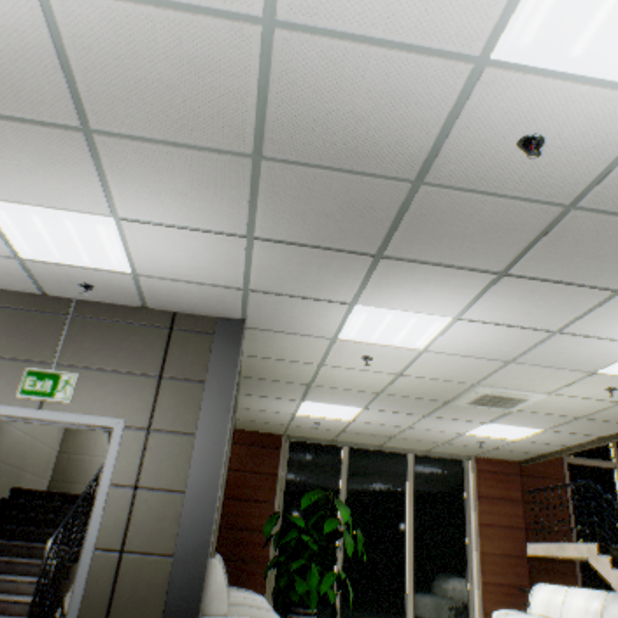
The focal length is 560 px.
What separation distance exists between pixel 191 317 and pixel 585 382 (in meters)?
4.69

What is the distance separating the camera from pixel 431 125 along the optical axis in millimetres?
2900

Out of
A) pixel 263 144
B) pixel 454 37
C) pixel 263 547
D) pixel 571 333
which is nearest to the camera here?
pixel 454 37

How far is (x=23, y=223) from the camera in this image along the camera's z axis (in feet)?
14.3

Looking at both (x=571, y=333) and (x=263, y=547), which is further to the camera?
(x=263, y=547)

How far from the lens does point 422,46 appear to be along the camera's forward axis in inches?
96.0

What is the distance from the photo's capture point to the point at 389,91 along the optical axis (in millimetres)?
2705

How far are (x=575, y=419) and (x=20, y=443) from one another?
27.8 ft

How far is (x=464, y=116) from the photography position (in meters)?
2.82

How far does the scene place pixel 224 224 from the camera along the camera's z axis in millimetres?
4096

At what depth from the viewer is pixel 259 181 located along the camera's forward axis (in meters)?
3.53

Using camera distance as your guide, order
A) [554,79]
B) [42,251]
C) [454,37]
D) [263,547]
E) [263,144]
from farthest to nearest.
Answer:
1. [263,547]
2. [42,251]
3. [263,144]
4. [554,79]
5. [454,37]

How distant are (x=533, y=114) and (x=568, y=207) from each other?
973mm

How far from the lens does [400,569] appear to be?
11278 mm

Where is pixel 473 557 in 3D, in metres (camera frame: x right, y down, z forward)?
(3.21, 4.72, 11.41)

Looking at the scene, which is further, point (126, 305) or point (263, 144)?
point (126, 305)

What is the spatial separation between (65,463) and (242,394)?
4.39 meters

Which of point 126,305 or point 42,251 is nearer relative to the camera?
point 42,251

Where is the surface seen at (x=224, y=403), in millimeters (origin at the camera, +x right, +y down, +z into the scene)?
(-800, 870, 5539)

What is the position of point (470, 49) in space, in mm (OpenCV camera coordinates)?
(735, -1186, 2416)

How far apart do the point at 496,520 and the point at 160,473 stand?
28.2 ft

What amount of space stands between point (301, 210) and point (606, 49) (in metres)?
2.06

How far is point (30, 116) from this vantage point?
10.3ft
